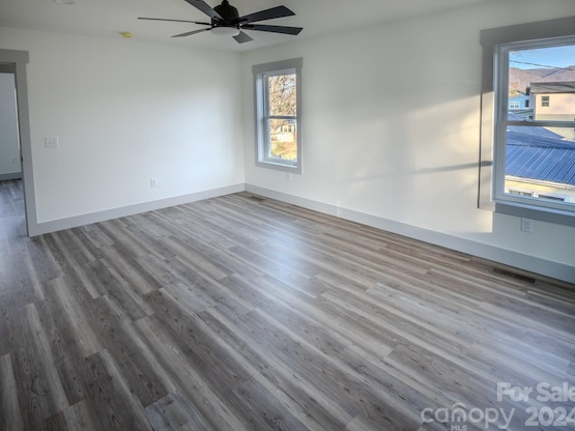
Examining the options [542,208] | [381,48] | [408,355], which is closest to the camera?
[408,355]

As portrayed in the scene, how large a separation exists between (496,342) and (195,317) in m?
2.17

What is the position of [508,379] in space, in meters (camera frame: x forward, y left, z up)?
(2.34, -1.30, -0.97)

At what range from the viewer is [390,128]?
15.7ft

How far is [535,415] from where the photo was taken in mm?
2079

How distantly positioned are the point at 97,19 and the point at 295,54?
275 cm

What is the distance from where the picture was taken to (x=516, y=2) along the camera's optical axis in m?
3.55

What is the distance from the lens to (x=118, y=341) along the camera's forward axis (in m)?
2.67

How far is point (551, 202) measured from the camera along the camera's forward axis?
3.74 m

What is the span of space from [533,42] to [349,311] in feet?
9.65

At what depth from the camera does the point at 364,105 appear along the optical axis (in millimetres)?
5009

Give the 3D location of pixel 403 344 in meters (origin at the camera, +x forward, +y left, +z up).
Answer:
(2.67, -0.79, -0.88)

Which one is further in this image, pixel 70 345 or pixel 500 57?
pixel 500 57

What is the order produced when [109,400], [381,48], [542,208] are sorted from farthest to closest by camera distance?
[381,48] > [542,208] > [109,400]

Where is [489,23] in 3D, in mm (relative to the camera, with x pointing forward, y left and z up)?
(3740, -1924, 1836)

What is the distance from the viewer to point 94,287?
3.49 m

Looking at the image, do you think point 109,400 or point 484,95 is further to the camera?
point 484,95

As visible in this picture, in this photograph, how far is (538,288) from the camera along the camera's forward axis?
3488mm

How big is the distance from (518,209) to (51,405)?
160 inches

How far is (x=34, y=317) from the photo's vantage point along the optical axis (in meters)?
2.97

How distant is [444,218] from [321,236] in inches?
56.5

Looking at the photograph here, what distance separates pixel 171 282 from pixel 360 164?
293 cm
